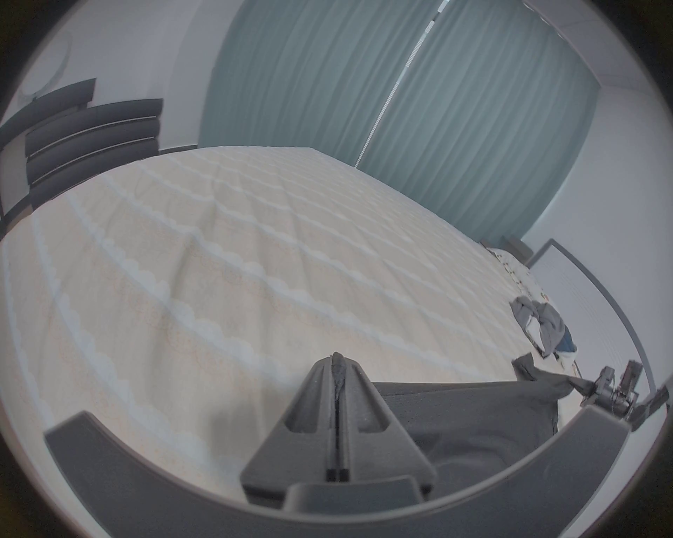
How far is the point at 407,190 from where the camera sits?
1370mm

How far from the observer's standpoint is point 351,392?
0.206 ft

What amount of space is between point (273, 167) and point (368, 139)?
1148mm

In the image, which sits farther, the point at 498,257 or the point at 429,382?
the point at 498,257

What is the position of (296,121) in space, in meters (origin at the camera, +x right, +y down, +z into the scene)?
(-0.337, -1.253, 1.257)

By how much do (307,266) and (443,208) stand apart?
1584 millimetres

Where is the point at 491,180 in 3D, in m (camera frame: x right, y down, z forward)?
(1.294, -0.736, 1.128)

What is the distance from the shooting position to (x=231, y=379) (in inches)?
4.09

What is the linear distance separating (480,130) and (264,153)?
5.136 feet

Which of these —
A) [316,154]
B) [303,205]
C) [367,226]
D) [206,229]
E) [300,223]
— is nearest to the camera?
[206,229]

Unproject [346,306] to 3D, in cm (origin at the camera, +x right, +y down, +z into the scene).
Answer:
(1.1, 4.1, 19.8)

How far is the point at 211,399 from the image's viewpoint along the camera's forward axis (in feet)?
0.29

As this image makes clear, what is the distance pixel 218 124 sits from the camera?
4.559 ft

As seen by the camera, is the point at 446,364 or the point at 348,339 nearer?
the point at 348,339

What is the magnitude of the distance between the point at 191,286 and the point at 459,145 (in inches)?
67.91

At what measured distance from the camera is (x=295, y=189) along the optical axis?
38.3cm

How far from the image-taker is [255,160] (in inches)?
17.20

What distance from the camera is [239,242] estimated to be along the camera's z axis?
0.20 m

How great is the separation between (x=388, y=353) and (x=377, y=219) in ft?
1.16

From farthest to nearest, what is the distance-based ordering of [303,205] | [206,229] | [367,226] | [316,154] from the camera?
1. [316,154]
2. [367,226]
3. [303,205]
4. [206,229]

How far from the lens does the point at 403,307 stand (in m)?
0.24

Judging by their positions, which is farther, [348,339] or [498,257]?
[498,257]

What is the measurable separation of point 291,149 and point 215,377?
0.93 metres
